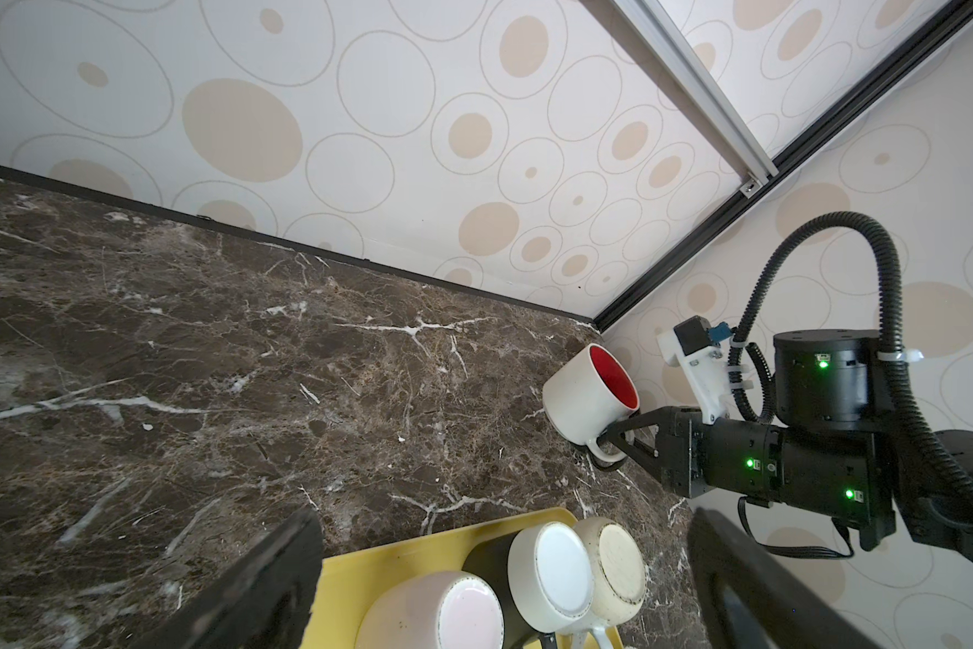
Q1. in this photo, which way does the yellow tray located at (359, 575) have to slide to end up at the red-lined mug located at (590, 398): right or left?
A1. right

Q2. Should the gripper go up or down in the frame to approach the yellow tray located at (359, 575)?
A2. down

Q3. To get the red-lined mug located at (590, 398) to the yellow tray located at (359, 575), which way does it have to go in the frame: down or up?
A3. down

